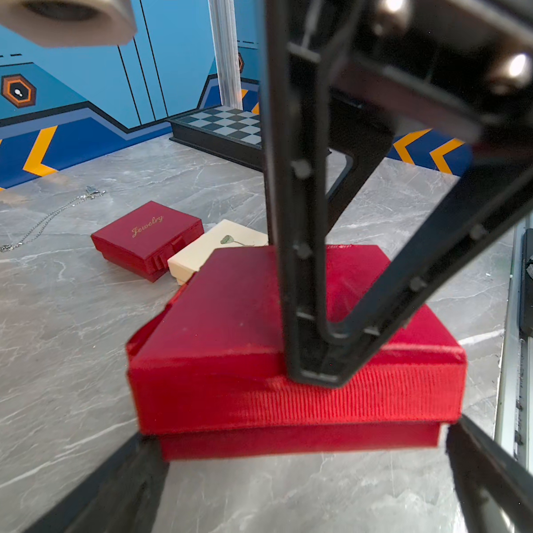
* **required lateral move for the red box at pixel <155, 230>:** left
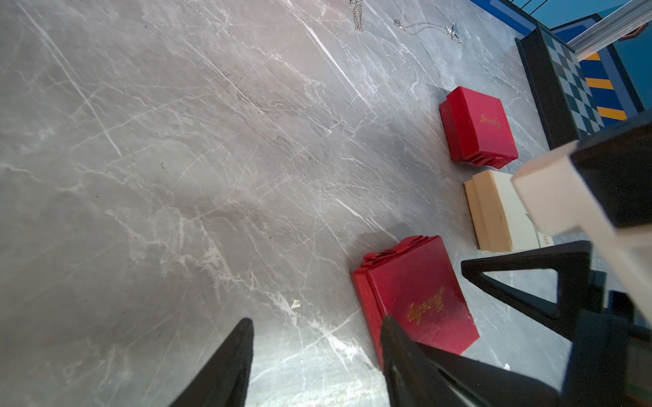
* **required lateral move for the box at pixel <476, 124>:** right
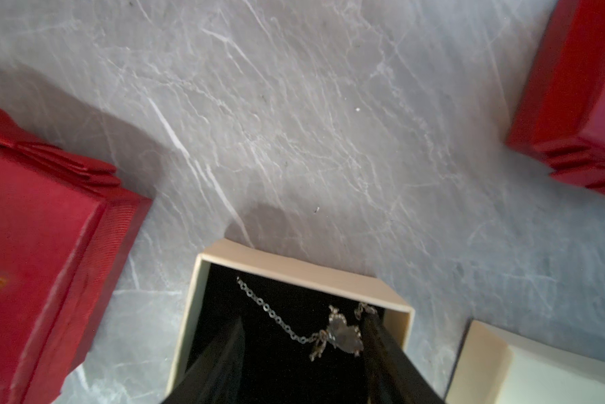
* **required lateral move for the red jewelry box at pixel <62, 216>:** left
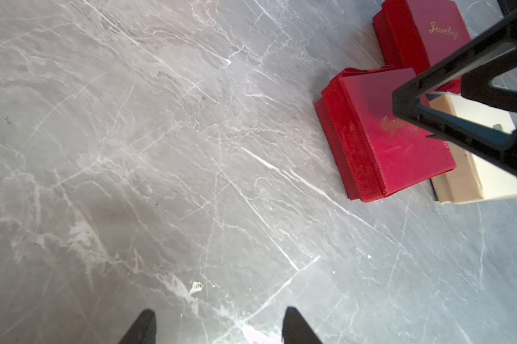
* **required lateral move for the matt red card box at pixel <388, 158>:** right
